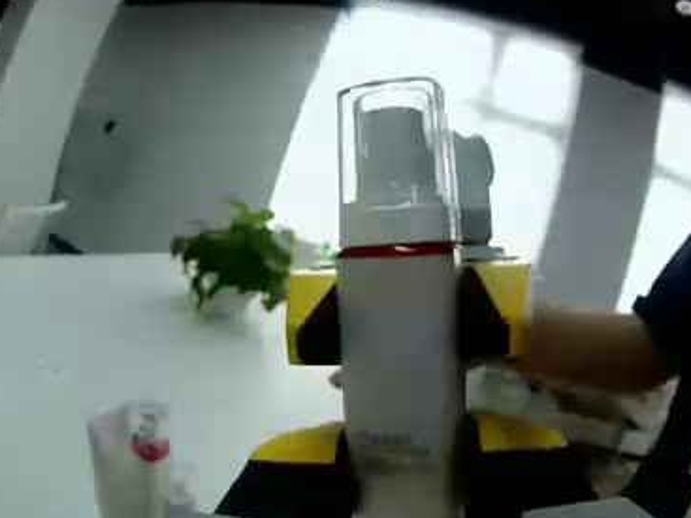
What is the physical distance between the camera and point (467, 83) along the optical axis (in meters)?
2.377

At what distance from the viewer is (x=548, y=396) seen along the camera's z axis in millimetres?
2080

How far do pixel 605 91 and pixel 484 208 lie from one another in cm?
275.9

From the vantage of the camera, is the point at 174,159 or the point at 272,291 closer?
the point at 272,291

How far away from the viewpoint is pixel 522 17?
87.03 inches

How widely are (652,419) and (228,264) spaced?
2550 millimetres

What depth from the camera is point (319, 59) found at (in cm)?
261.4

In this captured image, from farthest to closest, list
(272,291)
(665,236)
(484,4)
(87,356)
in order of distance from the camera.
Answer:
(484,4) → (665,236) → (272,291) → (87,356)

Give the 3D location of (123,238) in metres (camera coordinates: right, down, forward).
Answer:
(-1.869, -0.141, 2.979)

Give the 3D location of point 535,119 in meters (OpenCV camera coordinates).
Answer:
(1.228, -0.902, 2.277)

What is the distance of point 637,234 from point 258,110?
277.4 centimetres

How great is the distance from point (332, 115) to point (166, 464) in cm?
254.9

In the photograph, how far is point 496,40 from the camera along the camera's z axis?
230.5cm

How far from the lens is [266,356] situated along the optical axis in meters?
0.979

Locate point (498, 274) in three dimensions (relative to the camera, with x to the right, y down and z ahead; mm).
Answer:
(37, 4, 94)

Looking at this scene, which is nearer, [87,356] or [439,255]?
[439,255]

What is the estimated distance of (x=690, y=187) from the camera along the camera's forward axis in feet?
6.433

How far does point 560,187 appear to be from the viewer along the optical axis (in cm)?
223.2

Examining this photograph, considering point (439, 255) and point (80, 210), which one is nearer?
point (439, 255)

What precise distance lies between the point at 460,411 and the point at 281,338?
108.8 cm

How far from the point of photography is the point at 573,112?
7.150 feet

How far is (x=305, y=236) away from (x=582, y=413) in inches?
83.40

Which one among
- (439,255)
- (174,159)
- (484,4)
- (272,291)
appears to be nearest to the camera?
(439,255)
